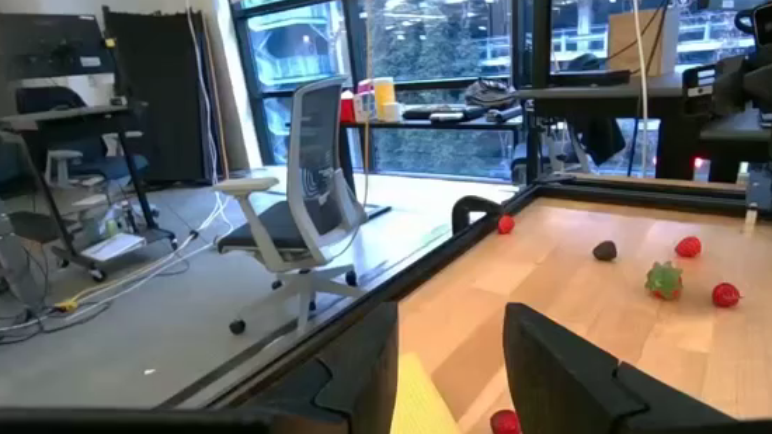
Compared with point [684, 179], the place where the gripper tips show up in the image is lower.
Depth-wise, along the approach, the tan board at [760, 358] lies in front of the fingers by 220 mm.
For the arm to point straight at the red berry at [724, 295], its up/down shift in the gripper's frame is 142 mm down.
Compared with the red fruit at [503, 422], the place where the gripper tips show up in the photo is higher.
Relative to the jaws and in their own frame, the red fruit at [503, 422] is 52 mm to the right, 168 mm down and 157 mm forward.
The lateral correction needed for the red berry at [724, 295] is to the right.
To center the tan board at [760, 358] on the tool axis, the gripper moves 276 mm to the right and 160 mm down.
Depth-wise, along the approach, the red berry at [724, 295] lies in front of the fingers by 300 mm.
